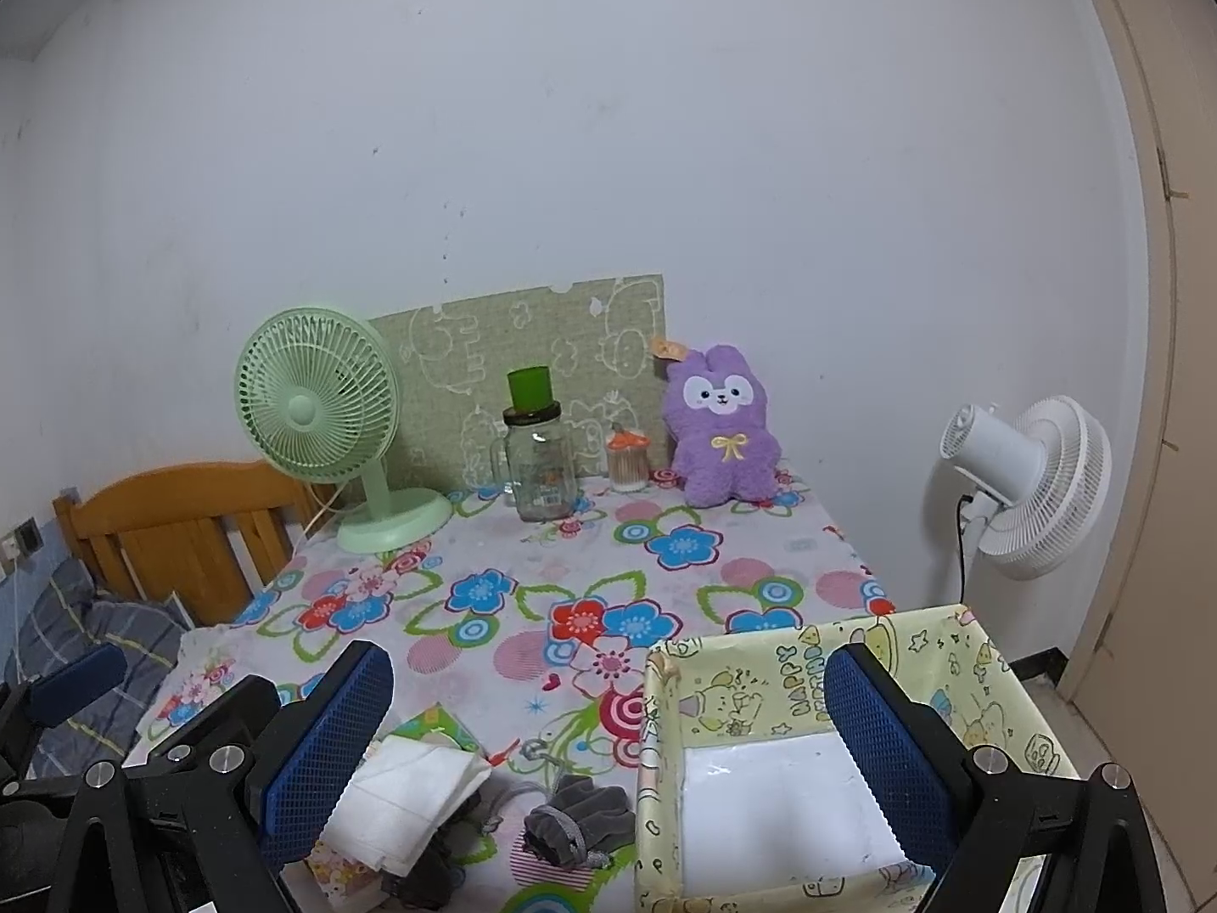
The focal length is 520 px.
Q1. Would getting the purple plush bunny to the grey glove involve moving it closer to the camera or farther from the camera?
A1. closer

Q2. Can you confirm whether the purple plush bunny is wider than 20 cm? True or false?
A2. false

Q3. In camera-relative terms, what left/right, up/down and forward/back movement carries the white cloth at <400, 795> to the position of the purple plush bunny at <717, 401>? Use centimetres.
A3. 24.1 right; 27.0 up; 41.4 forward

Q4. The grey glove is where the white cloth at <400, 795> has to end up. Which way does it move, left or right?
A4. right

Q5. To bring the purple plush bunny over to the grey glove, does the robot need to move it down or up in the image?
A5. down

